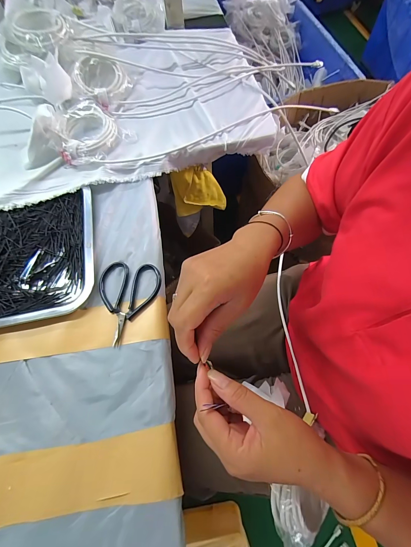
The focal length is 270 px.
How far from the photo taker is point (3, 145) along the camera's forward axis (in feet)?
1.611

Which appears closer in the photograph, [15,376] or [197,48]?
[15,376]

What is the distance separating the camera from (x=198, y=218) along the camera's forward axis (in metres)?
0.745

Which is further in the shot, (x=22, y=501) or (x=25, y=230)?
(x=25, y=230)

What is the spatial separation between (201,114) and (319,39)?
100.6 cm

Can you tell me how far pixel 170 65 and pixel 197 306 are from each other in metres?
0.556

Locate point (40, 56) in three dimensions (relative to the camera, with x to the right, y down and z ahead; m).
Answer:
(-0.286, -0.377, 0.458)

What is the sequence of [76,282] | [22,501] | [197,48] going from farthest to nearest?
[197,48], [76,282], [22,501]

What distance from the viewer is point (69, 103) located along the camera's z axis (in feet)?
1.555

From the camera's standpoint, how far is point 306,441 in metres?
0.233

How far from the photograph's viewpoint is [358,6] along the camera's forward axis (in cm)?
184.4

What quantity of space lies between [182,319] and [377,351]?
0.538 ft

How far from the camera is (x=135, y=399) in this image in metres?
0.330

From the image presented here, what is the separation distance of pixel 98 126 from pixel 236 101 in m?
0.261

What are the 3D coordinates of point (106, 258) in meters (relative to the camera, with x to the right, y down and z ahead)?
(-0.149, -0.023, 0.402)

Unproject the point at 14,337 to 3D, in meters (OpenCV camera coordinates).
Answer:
(-0.256, 0.086, 0.364)

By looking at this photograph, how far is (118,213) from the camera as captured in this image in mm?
438

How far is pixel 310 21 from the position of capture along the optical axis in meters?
1.103

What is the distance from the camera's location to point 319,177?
0.338 meters

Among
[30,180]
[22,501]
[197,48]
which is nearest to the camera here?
[22,501]

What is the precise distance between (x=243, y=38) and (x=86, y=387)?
55.59 inches

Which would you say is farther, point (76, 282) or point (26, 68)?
point (26, 68)

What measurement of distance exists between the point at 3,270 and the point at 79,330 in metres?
0.152
